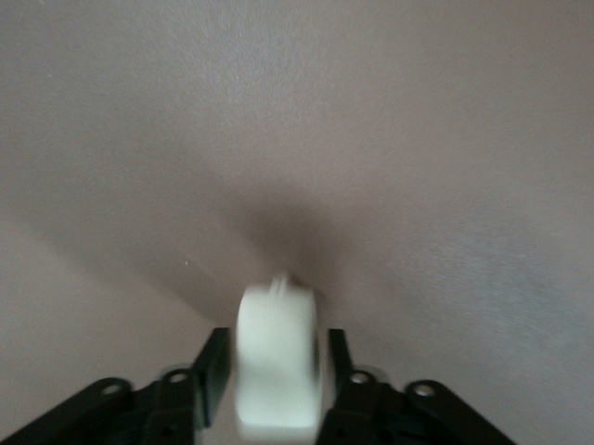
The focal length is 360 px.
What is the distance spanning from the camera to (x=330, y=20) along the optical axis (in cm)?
14.5

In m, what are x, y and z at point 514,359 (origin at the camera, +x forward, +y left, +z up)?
(0.171, -0.103, -0.064)

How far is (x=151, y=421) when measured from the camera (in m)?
0.090

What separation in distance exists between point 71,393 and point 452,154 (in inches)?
9.06

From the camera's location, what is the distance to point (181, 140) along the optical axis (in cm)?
16.0

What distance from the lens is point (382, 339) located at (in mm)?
174

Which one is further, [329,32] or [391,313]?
[391,313]

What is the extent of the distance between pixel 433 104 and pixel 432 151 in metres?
0.019

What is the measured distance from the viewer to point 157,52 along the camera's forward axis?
15.3 centimetres

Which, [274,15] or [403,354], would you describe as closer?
[274,15]

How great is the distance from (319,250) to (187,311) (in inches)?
2.89

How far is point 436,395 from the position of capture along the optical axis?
0.343 feet

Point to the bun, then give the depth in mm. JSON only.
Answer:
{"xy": [276, 334], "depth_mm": 140}

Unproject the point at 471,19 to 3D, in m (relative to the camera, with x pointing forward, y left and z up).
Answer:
(0.141, -0.068, 0.082)

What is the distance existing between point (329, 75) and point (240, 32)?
0.134 feet

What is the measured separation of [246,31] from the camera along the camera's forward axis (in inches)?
5.85

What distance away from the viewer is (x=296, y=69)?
0.150 m
